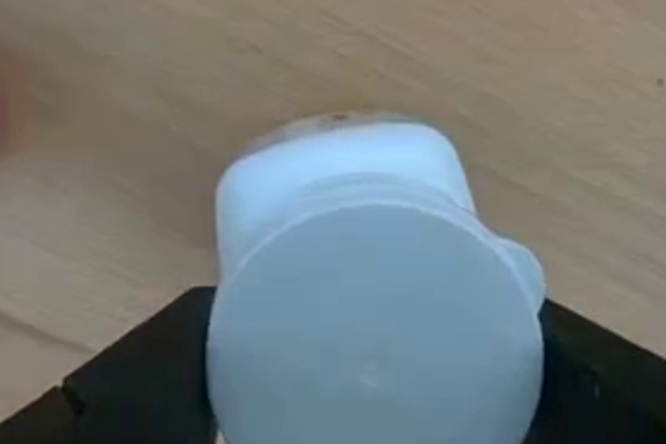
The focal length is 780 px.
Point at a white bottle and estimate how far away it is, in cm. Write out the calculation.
Location: (371, 344)
Endpoints: (212, 313), (541, 324)
Size in pixels = √((541 - 212)² + (324 - 313)²) = 329 px
True size ≈ 3.7 cm
Distance = focal length · true size / size in pixels = 780 · 3.7 / 329 = 8.8 cm
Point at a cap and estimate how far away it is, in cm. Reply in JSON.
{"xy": [249, 344], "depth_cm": 8.7}
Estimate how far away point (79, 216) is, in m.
0.175
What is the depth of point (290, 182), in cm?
10.3
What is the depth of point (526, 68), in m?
0.173
